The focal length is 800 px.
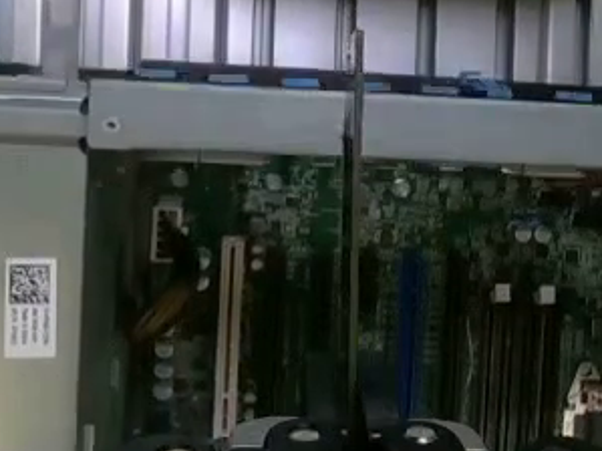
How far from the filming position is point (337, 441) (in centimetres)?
11.3

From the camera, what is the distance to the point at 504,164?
0.698 ft

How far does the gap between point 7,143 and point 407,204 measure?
208 millimetres

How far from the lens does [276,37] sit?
37.0 cm

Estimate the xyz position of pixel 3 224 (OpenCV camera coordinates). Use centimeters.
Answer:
(-7.6, 0.0, 20.2)

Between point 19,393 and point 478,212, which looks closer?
point 19,393

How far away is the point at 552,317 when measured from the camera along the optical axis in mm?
378

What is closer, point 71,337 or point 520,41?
point 71,337

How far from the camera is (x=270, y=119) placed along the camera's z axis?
0.202 meters

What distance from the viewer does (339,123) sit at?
0.204 m

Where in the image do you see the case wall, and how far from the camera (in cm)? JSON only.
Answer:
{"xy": [548, 127], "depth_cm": 21.2}

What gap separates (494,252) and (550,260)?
0.027 metres

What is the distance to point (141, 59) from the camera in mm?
363

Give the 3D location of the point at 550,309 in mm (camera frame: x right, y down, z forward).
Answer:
(116, 38, 376)

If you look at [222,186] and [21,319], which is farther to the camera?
[222,186]

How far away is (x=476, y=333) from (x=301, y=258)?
0.292 feet

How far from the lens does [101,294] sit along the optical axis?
24.7cm

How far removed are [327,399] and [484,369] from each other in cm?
26.1
